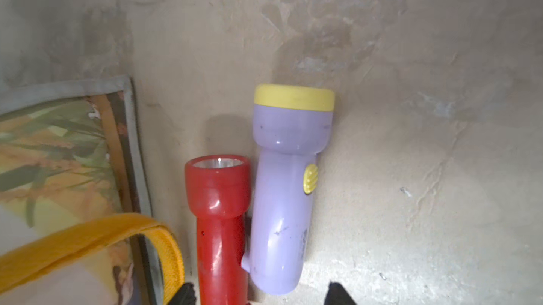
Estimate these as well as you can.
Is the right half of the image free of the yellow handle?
yes
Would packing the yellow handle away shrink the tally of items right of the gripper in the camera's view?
no
